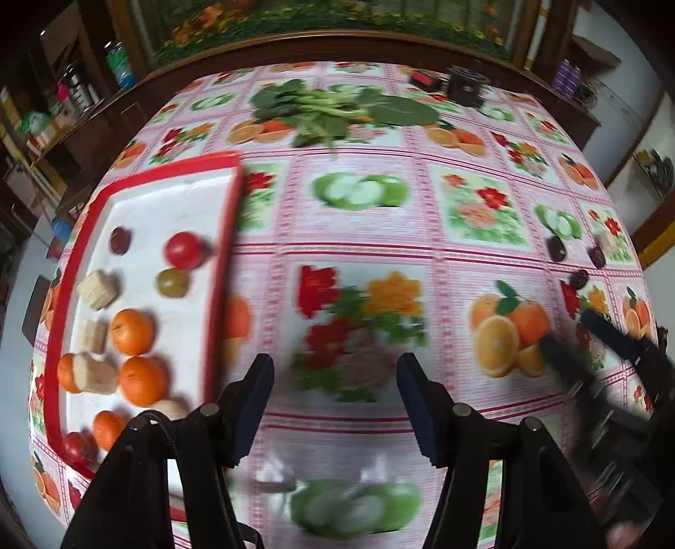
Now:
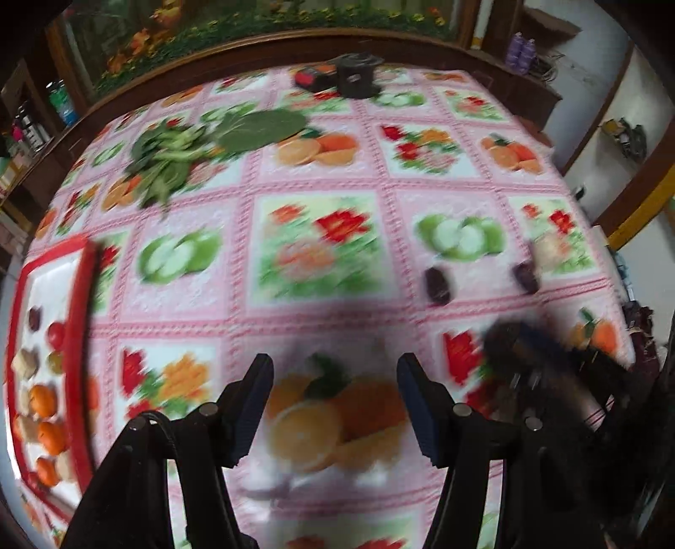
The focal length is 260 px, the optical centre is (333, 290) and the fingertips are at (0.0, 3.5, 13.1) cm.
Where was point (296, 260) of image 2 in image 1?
[472, 214]
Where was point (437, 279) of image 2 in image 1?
[558, 245]
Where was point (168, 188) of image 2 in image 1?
[331, 135]
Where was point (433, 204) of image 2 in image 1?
[539, 197]
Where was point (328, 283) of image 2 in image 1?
[496, 234]
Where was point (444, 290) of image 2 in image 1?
[563, 253]
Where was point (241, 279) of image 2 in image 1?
[436, 219]
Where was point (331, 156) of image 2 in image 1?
[468, 147]
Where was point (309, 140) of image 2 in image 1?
[446, 130]
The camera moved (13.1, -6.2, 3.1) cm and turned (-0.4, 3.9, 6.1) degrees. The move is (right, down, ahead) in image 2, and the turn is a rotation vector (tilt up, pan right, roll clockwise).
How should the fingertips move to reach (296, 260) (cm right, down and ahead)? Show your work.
Same point in image 1: (472, 214)
Lens distortion: too large to triangulate
Depth ~ 18.3 cm
Right of the camera = (x - centre x) * depth / focal length = (296 - 333) * 18.3 / 260 = -2.6 cm
Down from the camera = (y - centre y) * depth / focal length = (260 - 290) * 18.3 / 260 = -2.1 cm
Offset = (right, down, depth) - fingertips = (-2.6, -2.1, 18.3) - (0.0, 3.5, 13.1) = (-2.6, -5.6, 5.2) cm
Between the fingers? no
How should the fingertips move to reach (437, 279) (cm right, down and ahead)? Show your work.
Same point in image 1: (558, 245)
Lens distortion: too large to triangulate
Depth ~ 16.2 cm
Right of the camera ~ 6.9 cm
Down from the camera ~ -0.8 cm
Offset = (right, down, depth) - fingertips = (6.9, -0.8, 16.2) - (0.0, 3.5, 13.1) = (6.9, -4.3, 3.1) cm
Between the fingers? no
